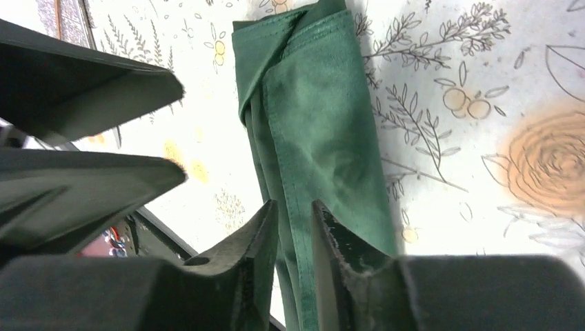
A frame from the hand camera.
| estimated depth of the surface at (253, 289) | 8.3 cm. |
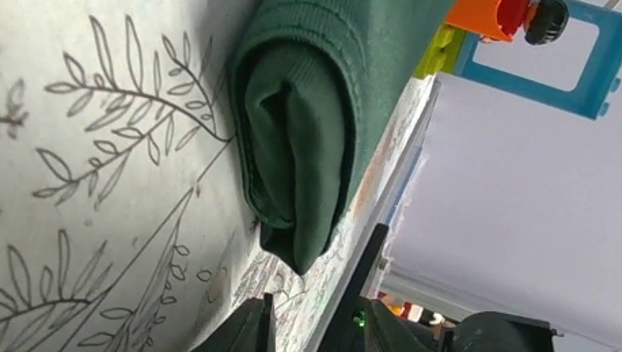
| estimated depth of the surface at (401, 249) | 76.8 cm. |
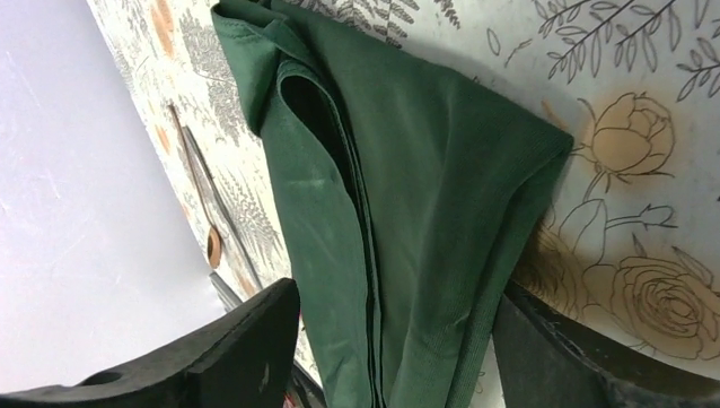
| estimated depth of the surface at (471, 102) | 11.7 cm. |
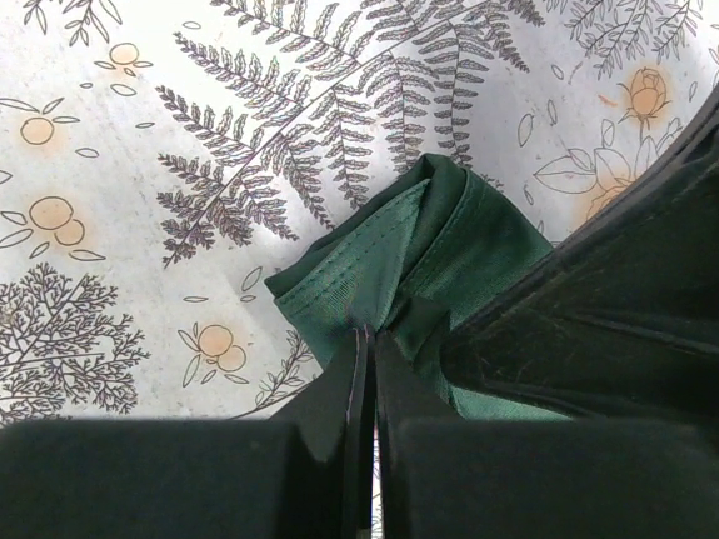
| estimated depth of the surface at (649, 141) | 20.2 cm. |
